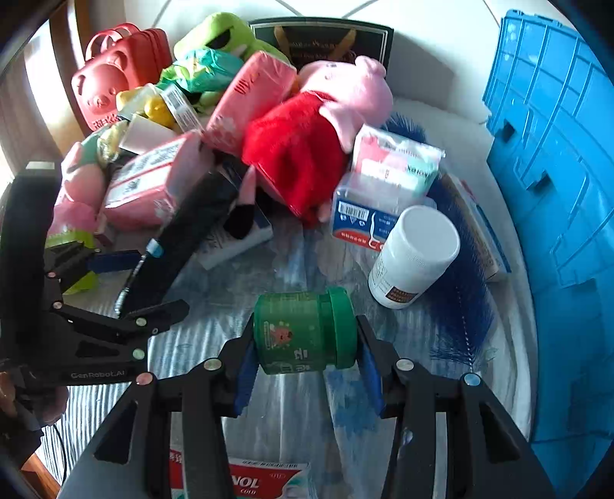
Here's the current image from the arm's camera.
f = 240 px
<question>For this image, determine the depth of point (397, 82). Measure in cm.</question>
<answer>41.9 centimeters</answer>
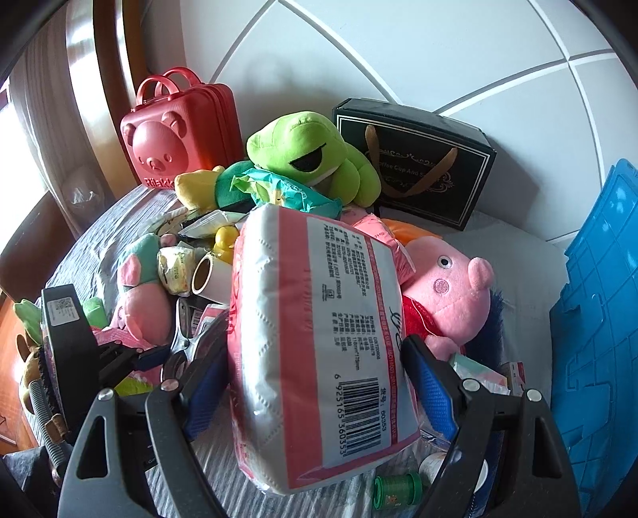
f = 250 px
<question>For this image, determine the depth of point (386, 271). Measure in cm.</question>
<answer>12.1 centimeters</answer>
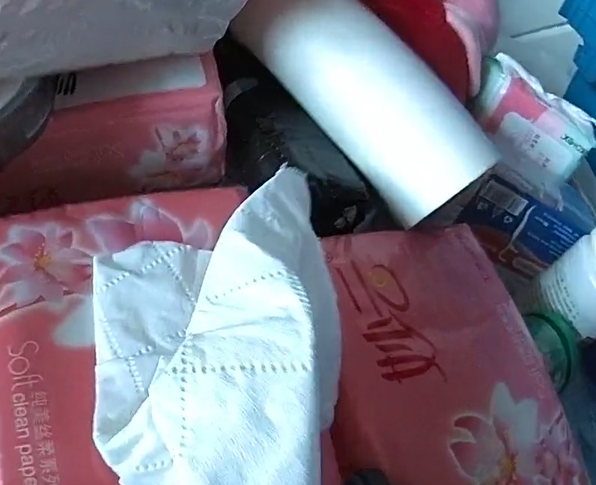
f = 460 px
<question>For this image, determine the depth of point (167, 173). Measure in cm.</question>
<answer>15.8 centimeters</answer>
